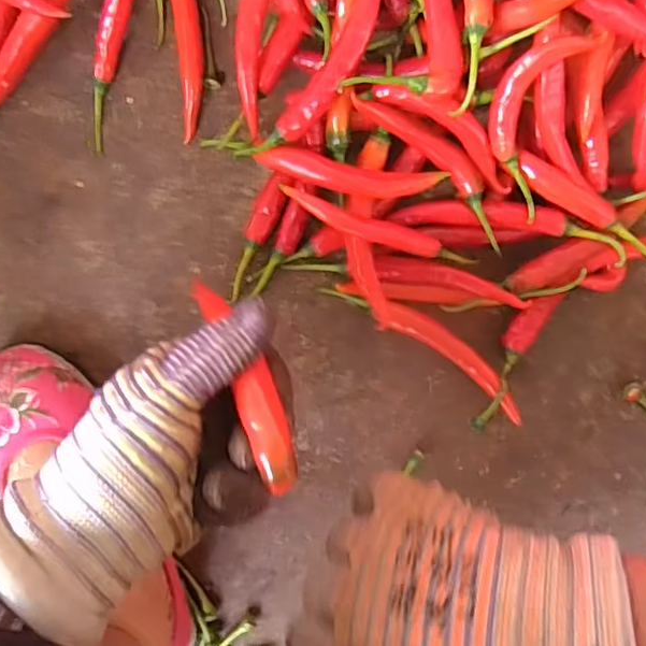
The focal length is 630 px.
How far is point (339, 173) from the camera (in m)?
0.378
